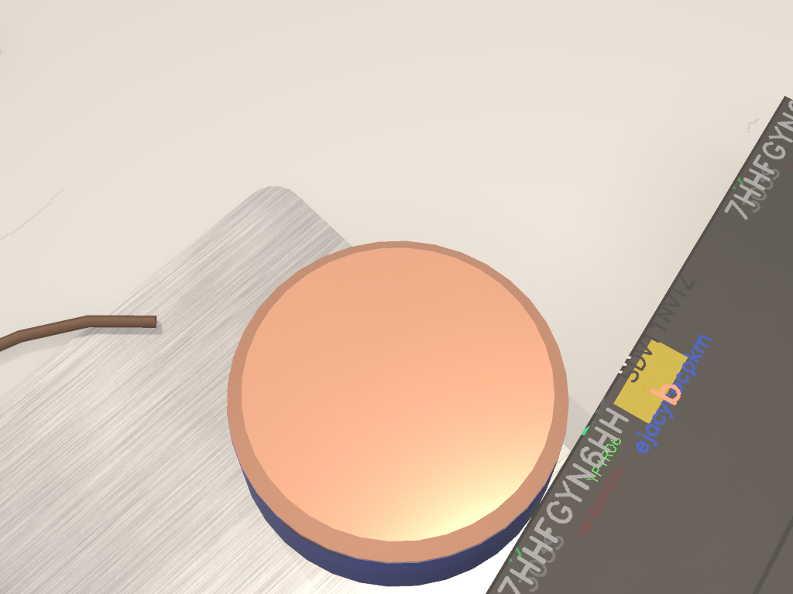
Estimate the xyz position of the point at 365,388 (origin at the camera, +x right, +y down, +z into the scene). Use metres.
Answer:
(-0.008, 0.023, 0.319)

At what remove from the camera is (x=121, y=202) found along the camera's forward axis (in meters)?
0.382

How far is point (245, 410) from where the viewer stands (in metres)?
0.317

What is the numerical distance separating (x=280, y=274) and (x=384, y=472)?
0.274 ft

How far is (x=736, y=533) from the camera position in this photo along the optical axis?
0.308 m

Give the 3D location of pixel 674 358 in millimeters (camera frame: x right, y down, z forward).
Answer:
(70, 15, 327)

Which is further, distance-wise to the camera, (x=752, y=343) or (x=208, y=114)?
(x=208, y=114)

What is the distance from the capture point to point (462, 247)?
376 mm

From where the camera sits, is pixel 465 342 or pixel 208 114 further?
pixel 208 114

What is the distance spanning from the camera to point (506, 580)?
303 mm

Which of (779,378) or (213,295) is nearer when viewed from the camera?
(779,378)

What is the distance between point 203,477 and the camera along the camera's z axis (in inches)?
13.62

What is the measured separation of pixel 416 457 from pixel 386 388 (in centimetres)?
1.9

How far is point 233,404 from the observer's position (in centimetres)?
32.0

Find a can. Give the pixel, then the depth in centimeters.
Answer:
(397,411), 31.7 centimeters

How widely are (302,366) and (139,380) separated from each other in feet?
0.196

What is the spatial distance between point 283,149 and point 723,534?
17.1 cm

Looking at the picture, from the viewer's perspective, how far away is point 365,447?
313 millimetres
